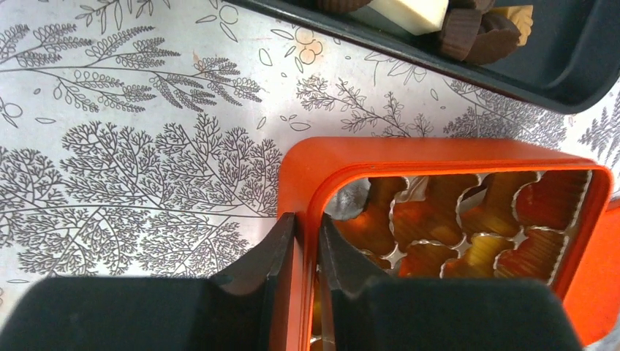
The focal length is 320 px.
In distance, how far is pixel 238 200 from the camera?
17.1 centimetres

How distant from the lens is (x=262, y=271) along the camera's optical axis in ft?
0.260

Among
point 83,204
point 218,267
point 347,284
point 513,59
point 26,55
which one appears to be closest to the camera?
point 347,284

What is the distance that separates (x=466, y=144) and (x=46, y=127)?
0.689 feet

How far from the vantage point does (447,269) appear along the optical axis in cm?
21.3

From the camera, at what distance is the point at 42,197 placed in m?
0.140

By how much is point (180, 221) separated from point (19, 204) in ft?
0.220

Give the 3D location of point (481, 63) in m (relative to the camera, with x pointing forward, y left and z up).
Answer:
(0.182, -0.099, 0.067)

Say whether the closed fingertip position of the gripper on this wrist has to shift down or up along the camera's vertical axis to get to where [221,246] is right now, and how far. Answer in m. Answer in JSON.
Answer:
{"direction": "down", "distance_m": 0.020}

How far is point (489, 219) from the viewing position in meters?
0.199

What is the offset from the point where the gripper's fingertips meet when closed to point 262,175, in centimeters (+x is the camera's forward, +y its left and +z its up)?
(2.2, 2.5, 2.1)

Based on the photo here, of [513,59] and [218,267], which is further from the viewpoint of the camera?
[513,59]

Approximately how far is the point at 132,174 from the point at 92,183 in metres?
0.018

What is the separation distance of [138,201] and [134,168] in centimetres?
1.7

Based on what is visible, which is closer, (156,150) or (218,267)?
(156,150)

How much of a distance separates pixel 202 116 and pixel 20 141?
7.4 cm

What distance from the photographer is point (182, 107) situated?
0.147m

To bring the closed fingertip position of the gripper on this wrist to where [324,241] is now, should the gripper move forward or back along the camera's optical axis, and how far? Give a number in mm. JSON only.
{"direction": "back", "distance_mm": 44}

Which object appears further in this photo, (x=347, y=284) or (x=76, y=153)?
(x=76, y=153)

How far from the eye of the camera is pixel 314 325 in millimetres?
159

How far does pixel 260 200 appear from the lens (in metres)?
0.176

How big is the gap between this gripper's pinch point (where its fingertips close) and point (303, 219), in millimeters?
18

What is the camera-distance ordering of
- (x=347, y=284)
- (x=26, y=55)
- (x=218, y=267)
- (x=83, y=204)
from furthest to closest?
(x=218, y=267)
(x=83, y=204)
(x=26, y=55)
(x=347, y=284)

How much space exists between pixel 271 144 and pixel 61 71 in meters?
0.094

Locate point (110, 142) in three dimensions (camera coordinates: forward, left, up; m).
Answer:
(0.142, 0.091, 0.017)

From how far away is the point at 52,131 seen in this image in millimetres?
133

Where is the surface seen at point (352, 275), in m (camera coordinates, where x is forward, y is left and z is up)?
(0.077, -0.010, -0.024)
